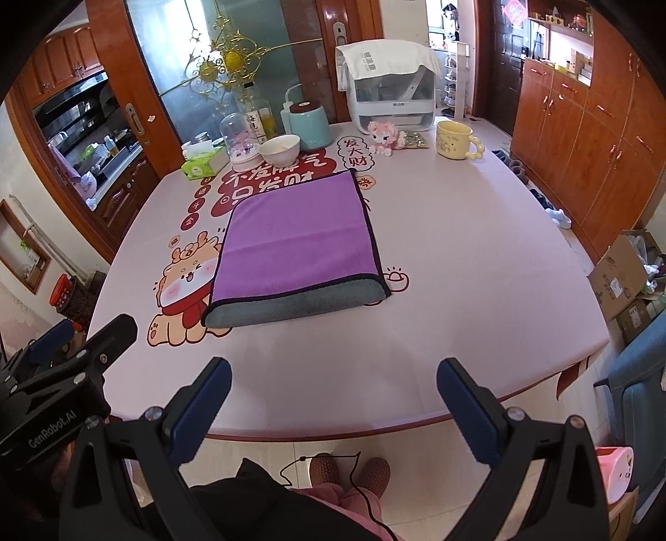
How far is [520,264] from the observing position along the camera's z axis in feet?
1.17

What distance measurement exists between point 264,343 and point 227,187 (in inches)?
18.87

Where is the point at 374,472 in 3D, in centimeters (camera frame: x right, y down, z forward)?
(14.7, 68.0, 73.6)

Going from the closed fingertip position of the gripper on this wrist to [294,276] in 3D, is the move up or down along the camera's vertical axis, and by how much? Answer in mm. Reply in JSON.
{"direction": "up", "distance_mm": 51}

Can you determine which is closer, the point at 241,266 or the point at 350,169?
the point at 241,266

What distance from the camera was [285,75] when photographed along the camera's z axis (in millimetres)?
611

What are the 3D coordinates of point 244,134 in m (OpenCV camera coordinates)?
(-0.250, -0.426, 0.589)

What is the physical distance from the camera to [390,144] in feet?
1.87

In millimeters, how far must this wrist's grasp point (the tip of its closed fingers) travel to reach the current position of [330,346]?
213

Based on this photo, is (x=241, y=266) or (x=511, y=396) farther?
(x=241, y=266)

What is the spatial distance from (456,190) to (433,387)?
1.338ft

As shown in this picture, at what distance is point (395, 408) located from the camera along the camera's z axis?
11.04 inches

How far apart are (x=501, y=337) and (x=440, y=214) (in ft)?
0.84

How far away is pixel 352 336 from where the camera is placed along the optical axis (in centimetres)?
34.0

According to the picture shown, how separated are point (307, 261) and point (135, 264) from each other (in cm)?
48.3

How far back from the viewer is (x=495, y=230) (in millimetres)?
404

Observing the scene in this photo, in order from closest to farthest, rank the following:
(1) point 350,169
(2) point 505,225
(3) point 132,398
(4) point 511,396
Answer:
(4) point 511,396 < (3) point 132,398 < (2) point 505,225 < (1) point 350,169

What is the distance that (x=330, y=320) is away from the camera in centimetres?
35.8

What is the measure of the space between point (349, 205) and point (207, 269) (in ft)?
1.00

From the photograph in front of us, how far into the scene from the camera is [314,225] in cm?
46.3

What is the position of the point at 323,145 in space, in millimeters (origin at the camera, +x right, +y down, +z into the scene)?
(-30, -397, 639)

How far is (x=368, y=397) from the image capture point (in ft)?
0.96

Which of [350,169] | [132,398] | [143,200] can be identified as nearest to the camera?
[132,398]

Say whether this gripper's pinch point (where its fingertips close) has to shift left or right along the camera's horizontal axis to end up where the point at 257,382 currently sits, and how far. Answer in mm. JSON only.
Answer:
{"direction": "left", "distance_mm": 107}

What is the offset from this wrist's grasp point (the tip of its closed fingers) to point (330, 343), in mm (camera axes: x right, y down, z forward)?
(-5, 41, 210)

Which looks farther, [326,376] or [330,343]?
[330,343]

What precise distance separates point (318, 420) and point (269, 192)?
482mm
